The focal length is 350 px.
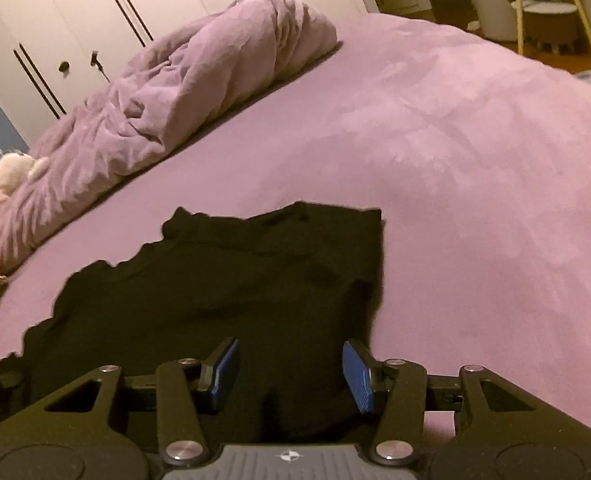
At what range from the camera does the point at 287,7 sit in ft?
1.958

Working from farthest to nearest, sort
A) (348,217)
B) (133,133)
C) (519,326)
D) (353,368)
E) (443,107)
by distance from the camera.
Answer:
(133,133)
(443,107)
(348,217)
(519,326)
(353,368)

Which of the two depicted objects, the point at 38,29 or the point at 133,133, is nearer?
the point at 133,133

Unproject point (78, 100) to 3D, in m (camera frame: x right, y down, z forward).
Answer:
(-1.424, -0.945, 1.907)

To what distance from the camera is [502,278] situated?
0.542 ft

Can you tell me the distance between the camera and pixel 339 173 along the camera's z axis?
0.308 meters

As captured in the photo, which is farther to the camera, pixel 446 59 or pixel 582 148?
pixel 446 59

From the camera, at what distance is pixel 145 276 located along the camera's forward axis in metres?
0.315

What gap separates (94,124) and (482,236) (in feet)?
2.654

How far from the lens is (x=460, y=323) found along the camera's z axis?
160mm

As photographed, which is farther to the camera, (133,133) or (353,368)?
(133,133)

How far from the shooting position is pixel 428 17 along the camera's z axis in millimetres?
2828

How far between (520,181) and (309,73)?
1.725ft

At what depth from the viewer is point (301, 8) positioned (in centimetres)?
62.0

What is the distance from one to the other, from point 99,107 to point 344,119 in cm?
102.5

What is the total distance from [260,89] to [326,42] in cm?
19.4

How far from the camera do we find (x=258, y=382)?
16.0 centimetres

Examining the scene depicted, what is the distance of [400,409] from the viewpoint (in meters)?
0.067

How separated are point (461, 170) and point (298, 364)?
18.6cm

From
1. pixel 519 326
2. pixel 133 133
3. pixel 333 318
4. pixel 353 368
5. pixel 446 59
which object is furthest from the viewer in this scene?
pixel 133 133

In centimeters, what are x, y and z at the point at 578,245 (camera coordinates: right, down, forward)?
(15.8, 0.0, 15.2)

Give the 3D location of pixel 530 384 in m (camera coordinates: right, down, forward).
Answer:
(0.101, 0.060, 0.119)

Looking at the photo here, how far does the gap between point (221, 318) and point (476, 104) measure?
1.002 ft
